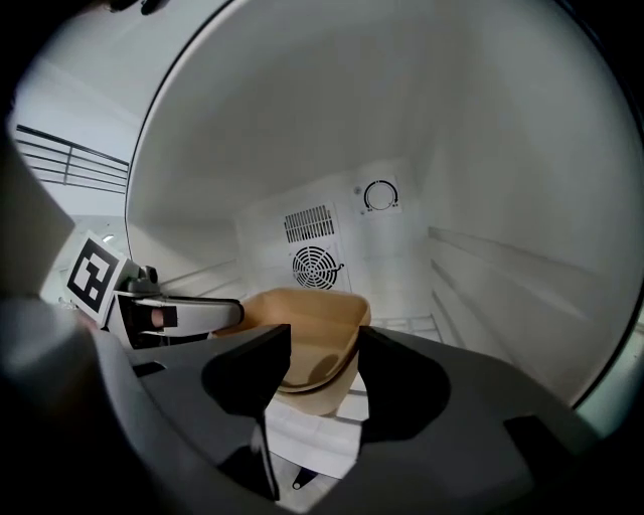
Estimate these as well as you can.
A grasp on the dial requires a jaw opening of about 4.5 cm.
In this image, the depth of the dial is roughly 19.5 cm.
